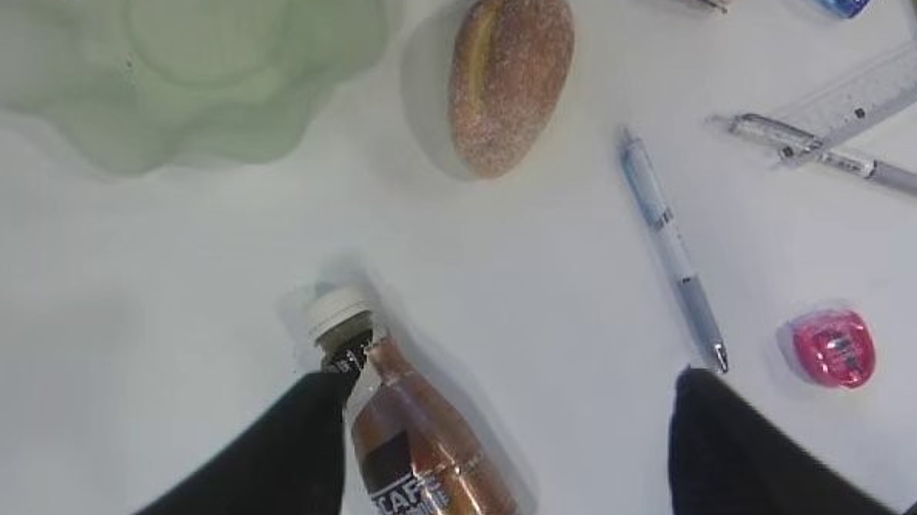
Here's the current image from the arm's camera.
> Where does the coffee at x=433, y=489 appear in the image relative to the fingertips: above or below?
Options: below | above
below
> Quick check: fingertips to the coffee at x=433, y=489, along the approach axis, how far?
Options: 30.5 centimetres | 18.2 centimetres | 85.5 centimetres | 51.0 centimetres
18.2 centimetres
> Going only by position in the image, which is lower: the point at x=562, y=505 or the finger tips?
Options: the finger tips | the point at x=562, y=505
the point at x=562, y=505
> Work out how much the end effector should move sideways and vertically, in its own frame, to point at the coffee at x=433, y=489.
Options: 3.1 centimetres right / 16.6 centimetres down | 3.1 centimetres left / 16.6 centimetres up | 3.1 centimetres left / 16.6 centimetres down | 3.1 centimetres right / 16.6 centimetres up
3.1 centimetres left / 16.6 centimetres down
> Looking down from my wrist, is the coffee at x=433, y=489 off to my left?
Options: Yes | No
Yes
